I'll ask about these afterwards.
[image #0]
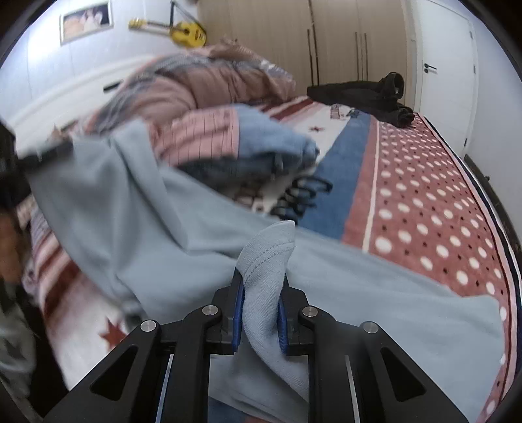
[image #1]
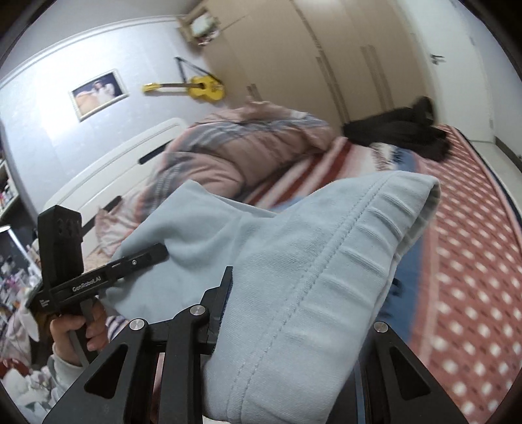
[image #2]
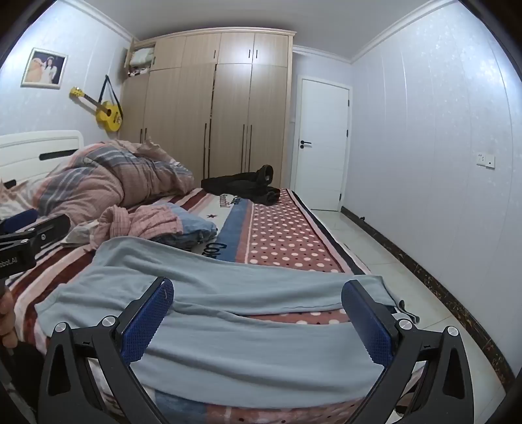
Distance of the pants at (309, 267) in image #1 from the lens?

0.071 m, roughly.

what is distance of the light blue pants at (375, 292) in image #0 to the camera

0.147 m, roughly.

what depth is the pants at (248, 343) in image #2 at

About 0.275 m from the camera.

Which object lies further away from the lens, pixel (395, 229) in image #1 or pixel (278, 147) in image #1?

It would be pixel (278, 147) in image #1.

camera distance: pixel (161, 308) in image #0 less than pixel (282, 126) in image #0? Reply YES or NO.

YES

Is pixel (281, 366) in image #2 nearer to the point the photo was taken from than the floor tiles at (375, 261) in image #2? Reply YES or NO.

YES

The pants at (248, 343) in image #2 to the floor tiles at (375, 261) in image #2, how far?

1.698 m

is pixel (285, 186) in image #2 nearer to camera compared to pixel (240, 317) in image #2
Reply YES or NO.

NO

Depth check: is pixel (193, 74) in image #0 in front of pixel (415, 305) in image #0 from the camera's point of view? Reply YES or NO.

NO

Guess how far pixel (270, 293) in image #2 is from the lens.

Maybe 0.378 m.

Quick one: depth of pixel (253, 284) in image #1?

The camera is 0.080 m from pixel (253, 284) in image #1.

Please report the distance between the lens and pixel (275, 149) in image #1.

Somewhere near 0.847 m.

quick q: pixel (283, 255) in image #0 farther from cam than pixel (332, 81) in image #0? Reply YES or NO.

NO

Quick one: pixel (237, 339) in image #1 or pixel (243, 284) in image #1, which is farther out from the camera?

Pixel (243, 284) in image #1, by depth.

